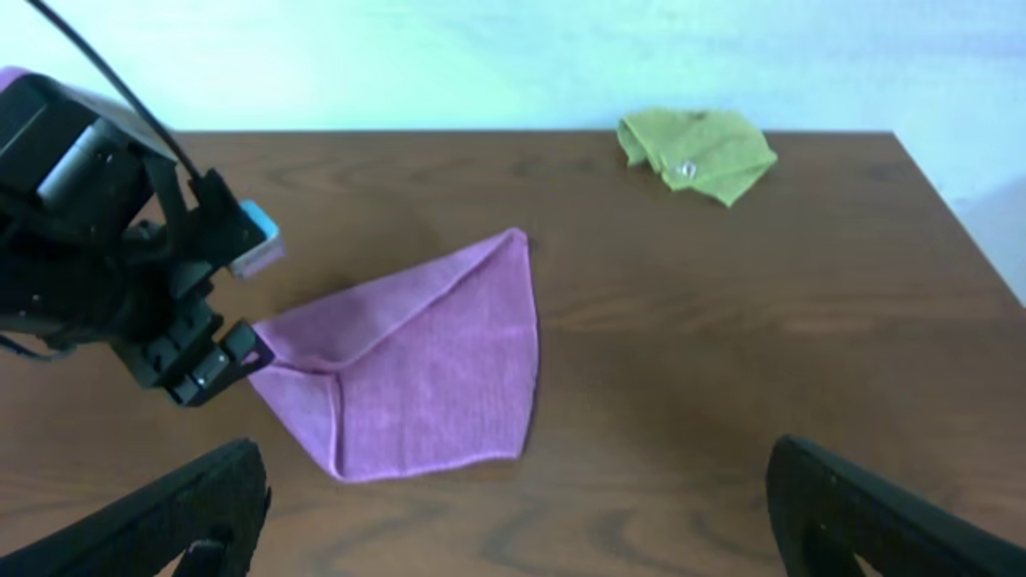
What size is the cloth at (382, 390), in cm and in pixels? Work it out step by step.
Real size ~ 25.8 cm
Edges: (285, 427), (536, 334)
Size in the image = sqrt((536 - 285)**2 + (427 - 334)**2) = 268 px
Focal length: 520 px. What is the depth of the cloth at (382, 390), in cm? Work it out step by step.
Depth = focal length * real size / size in the image = 520 * 25.8 / 268 = 50.1 cm
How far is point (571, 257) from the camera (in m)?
0.611
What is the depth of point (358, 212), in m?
0.663
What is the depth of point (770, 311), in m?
0.558
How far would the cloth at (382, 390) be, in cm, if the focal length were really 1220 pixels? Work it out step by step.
Depth = focal length * real size / size in the image = 1220 * 25.8 / 268 = 117.4 cm
